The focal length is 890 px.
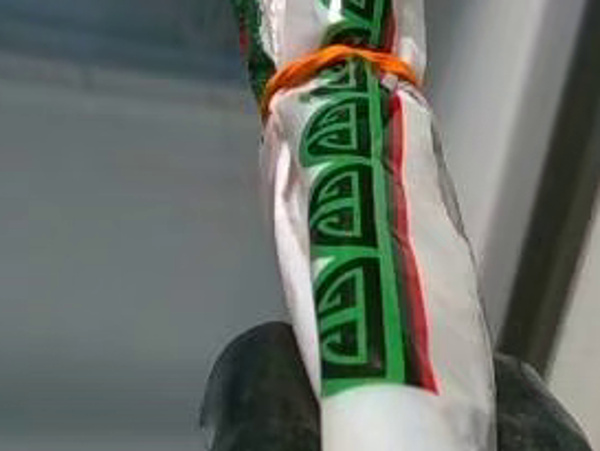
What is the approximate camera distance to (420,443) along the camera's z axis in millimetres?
62

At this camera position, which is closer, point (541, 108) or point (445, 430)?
point (445, 430)

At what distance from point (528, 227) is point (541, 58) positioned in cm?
5.3

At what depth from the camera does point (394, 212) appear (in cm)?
7.6

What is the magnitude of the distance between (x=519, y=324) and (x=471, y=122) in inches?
2.91

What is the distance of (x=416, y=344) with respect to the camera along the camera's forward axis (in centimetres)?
6.7

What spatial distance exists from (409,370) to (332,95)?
3.8cm

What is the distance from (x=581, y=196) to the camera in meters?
0.26

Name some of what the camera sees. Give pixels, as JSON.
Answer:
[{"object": "orange rubber band", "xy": [300, 71]}]

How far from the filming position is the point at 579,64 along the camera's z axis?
27.2cm

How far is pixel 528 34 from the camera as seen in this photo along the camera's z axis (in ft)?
0.93

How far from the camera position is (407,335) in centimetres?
6.7

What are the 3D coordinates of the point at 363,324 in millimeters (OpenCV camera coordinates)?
(5, 8, 68)

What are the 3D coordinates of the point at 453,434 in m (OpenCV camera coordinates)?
(0.011, 0.015, 0.064)

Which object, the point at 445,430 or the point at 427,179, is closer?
the point at 445,430

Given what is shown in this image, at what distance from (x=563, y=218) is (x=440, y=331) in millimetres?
211

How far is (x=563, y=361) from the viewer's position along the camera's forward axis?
255mm
